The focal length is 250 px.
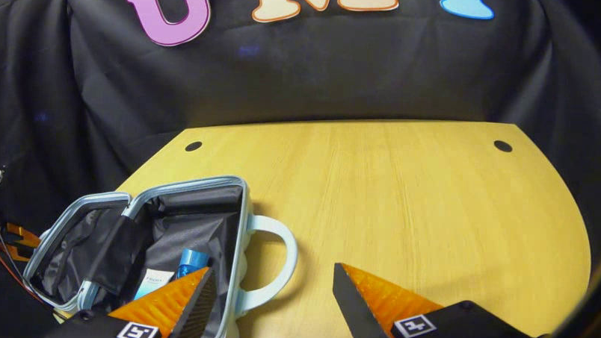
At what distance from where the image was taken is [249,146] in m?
0.653

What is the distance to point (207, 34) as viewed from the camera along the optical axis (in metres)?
0.551

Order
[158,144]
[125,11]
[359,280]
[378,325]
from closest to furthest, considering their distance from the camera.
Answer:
1. [378,325]
2. [359,280]
3. [125,11]
4. [158,144]

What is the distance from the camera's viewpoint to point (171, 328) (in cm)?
6.8

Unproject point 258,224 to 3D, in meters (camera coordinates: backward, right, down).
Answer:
(-0.337, -0.060, 0.091)

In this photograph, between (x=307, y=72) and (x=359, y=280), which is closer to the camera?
(x=359, y=280)

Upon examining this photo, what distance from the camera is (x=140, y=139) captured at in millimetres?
848

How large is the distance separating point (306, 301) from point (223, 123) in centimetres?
67.2

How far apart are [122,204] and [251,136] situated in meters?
0.428

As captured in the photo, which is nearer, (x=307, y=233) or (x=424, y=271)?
(x=424, y=271)

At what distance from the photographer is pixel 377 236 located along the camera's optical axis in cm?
34.2

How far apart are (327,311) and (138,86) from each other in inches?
36.79

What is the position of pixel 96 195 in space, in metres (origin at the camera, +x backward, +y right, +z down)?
(-0.402, -0.459, 0.068)

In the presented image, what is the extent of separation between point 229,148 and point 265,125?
0.155 metres

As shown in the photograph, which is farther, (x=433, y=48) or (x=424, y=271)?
(x=433, y=48)

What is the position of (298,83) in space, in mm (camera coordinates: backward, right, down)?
(-627, 0, -268)

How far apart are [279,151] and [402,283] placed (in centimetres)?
44.8

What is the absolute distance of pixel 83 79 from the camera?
26.28 inches

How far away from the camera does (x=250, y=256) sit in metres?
0.340

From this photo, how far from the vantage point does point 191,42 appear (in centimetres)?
56.8

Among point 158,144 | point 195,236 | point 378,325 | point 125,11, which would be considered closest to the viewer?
point 378,325

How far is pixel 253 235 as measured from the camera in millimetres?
375

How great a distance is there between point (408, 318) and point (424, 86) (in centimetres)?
65.6
